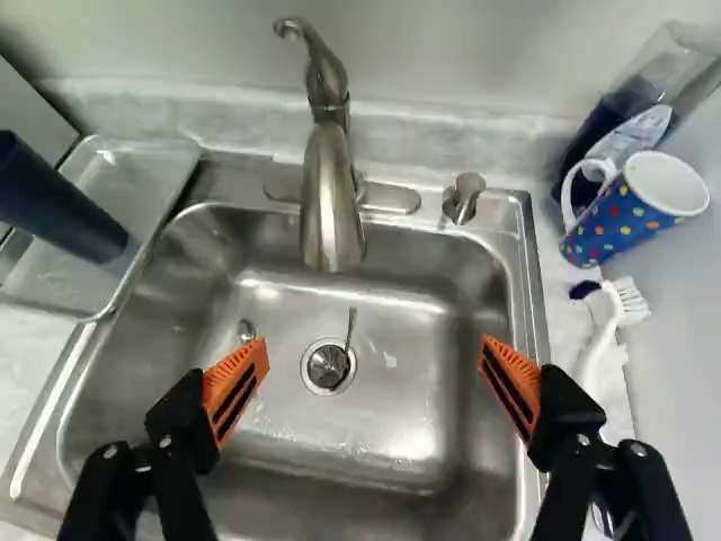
**Estimate the distance from the camera to the sink at x=531, y=282.**
38.2 centimetres

**From this vantage point, how far off is the blue spotted mug at x=635, y=209?**
27.9 centimetres

**Tell me: the tap at x=331, y=215 or the tray at x=147, y=180, which is nearer the camera?**
the tap

